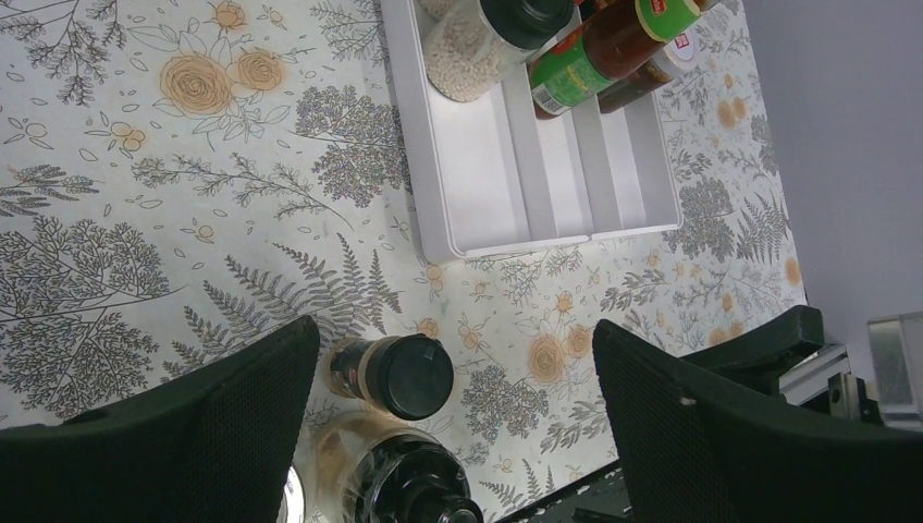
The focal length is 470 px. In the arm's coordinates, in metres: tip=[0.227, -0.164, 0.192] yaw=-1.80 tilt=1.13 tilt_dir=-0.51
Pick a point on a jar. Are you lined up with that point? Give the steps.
Jar: pixel (392, 371)
Spot straight below the gripper: (314, 339)
Offset right in the image ~ 0.012 m
Offset up in the image ~ -0.017 m
Image right, in the arm's axes = (cos(yaw), sin(yaw)) = (cos(-1.80), sin(-1.80)) = (-0.227, -0.974)
Image up, in the arm's axes = (-sin(yaw), cos(yaw)) = (0.974, -0.227)
Move = offset right * image right + offset up * image up = 0.012 * (-0.227, -0.974) + (-0.017) * (0.974, -0.227) = (-0.019, -0.008) m
New position = tip + move = (0.227, -0.164) + (-0.019, -0.008) = (0.208, -0.172) m
Length of the move = sqrt((-0.019)**2 + (-0.008)**2) = 0.021 m
Lined up (within 0.02 m)? 0.021 >= 0.02, so no
